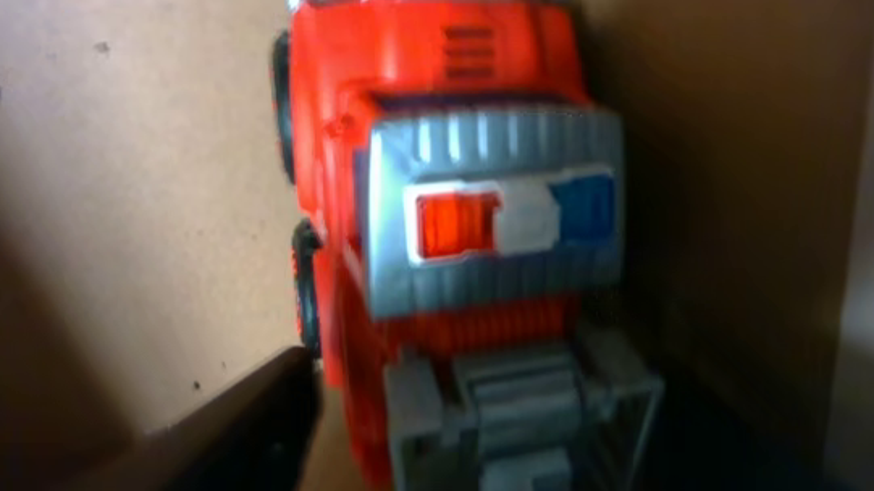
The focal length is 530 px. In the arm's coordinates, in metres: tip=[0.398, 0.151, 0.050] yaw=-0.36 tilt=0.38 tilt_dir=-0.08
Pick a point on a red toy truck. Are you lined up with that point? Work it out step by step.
Red toy truck: pixel (451, 142)
Going straight down, the gripper lands at: (472, 390)
Error right in the image ~ -0.006 m
Error up in the image ~ 0.048 m
Image right, in the arm's axes = (cos(yaw), sin(yaw)) = (cos(-0.36), sin(-0.36)) = (0.936, -0.352)
Image up, in the arm's axes = (-sin(yaw), cos(yaw)) = (0.352, 0.936)
Move = error right * image right + error up * image up = -0.006 * (0.936, -0.352) + 0.048 * (0.352, 0.936) = (0.011, 0.047) m
Target = tip + move = (0.398, 0.151) + (0.011, 0.047) = (0.409, 0.198) m
Length of the move = sqrt(0.011**2 + 0.047**2) = 0.048 m
Lined up (within 0.02 m)? 0.048 >= 0.02, so no
